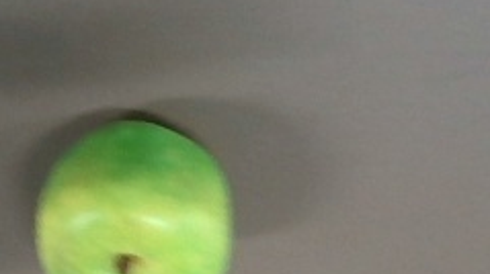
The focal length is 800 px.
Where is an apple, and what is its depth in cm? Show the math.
Location: (132, 219)
Edges: (35, 223), (232, 223)
Size in the image = 232 − 35 = 197 px
Actual size ≈ 7.8 cm
Depth = focal length × actual size / size in the image = 800 × 7.8 / 197 = 31.7 cm
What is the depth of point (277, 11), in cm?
33.0
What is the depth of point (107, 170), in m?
0.309
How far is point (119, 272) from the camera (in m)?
0.310
